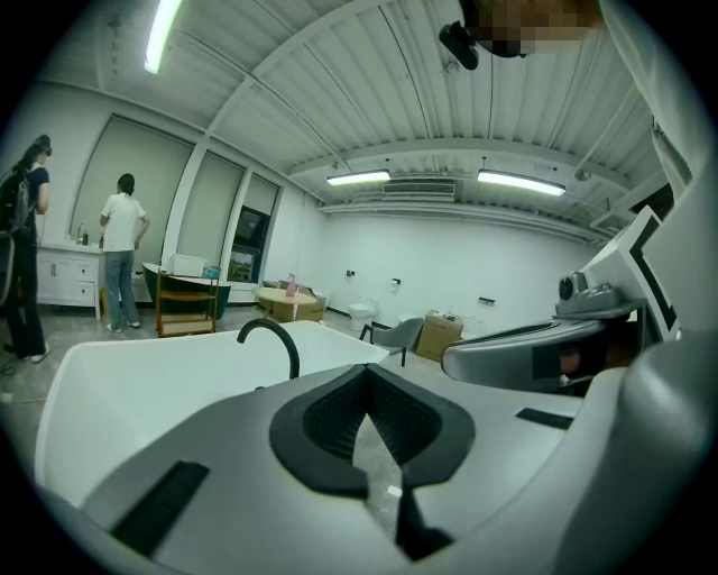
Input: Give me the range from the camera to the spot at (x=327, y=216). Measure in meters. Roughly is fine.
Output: 4.2
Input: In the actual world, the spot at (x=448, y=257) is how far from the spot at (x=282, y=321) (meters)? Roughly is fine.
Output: 3.1
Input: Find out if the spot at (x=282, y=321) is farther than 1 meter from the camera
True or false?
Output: True
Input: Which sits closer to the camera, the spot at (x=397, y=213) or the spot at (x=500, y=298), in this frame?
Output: spot at (x=500, y=298)
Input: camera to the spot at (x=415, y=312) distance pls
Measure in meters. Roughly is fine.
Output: 3.1
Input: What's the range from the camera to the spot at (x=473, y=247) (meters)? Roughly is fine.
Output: 2.6
